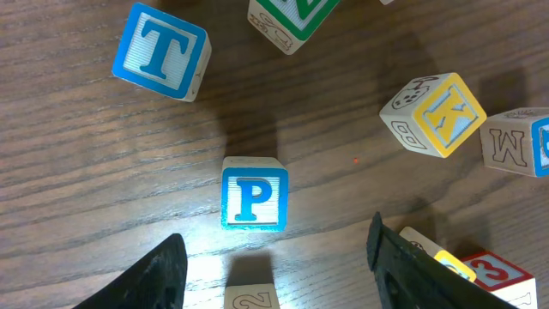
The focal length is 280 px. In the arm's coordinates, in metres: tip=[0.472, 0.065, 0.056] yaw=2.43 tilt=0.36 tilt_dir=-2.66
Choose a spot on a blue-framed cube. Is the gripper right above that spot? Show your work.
Blue-framed cube: pixel (254, 179)
Spot straight below the gripper: (262, 224)
Gap right in the picture ~ -0.003 m
Gap up in the picture ~ 0.021 m
Picture right, in the arm's axes = (cos(yaw), sin(yaw)) = (cos(2.43), sin(2.43)) = (-0.757, 0.653)
Picture up, in the arm's axes = (-sin(yaw), cos(yaw)) = (-0.653, -0.757)
Move = gap right * picture right + gap up * picture up = -0.003 * (-0.757, 0.653) + 0.021 * (-0.653, -0.757) = (-0.011, -0.018) m
Target = tip + move = (0.472, 0.065) + (-0.011, -0.018) = (0.461, 0.047) m
Length of the move = sqrt((-0.011)**2 + (-0.018)**2) = 0.021 m
Lined up (within 0.02 m)? 0.021 >= 0.02, so no
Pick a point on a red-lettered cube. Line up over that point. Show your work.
Red-lettered cube: pixel (502, 278)
Spot straight below the gripper: (262, 224)
Gap right in the picture ~ 0.138 m
Gap up in the picture ~ -0.041 m
Picture right, in the arm's axes = (cos(yaw), sin(yaw)) = (cos(2.43), sin(2.43)) = (-0.757, 0.653)
Picture up, in the arm's axes = (-sin(yaw), cos(yaw)) = (-0.653, -0.757)
Move = gap right * picture right + gap up * picture up = 0.138 * (-0.757, 0.653) + (-0.041) * (-0.653, -0.757) = (-0.078, 0.121) m
Target = tip + move = (0.472, 0.065) + (-0.078, 0.121) = (0.394, 0.186) m
Length of the move = sqrt((-0.078)**2 + 0.121**2) = 0.144 m
Already lined up (within 0.02 m)? 0.144 >= 0.02, so no
